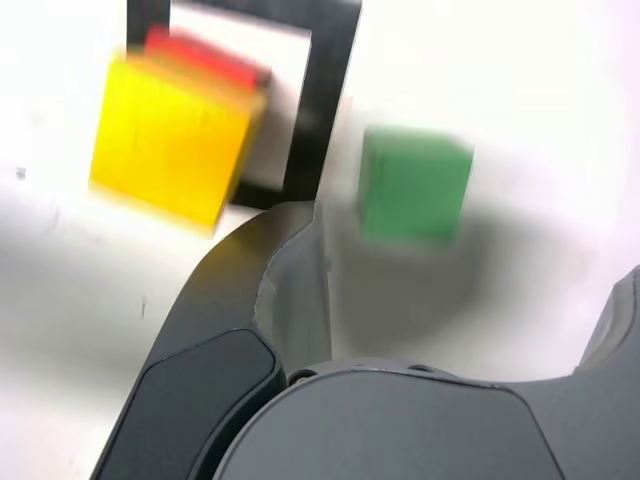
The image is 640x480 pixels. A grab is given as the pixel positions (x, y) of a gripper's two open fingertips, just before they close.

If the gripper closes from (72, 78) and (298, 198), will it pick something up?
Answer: Yes

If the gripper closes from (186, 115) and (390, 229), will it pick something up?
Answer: No

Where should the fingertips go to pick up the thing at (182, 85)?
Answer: [[170, 223], [208, 9]]

